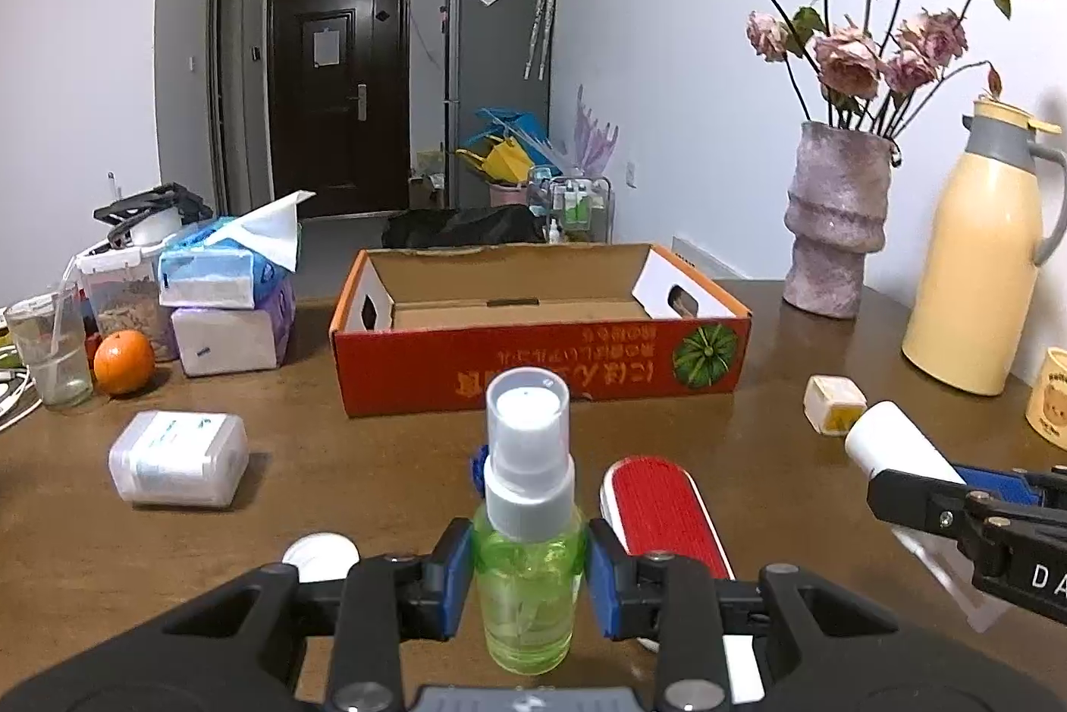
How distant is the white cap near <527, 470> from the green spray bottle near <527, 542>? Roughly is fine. The green spray bottle near <527, 542> and the white cap near <527, 470> sit about 2 cm from each other.
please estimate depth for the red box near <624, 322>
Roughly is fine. The red box near <624, 322> is at a depth of 42 cm.
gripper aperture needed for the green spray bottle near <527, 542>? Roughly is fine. Width-wise, the green spray bottle near <527, 542> comes in at 3 cm.
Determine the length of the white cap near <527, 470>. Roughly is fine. The object referred to as the white cap near <527, 470> is roughly 4 cm long.
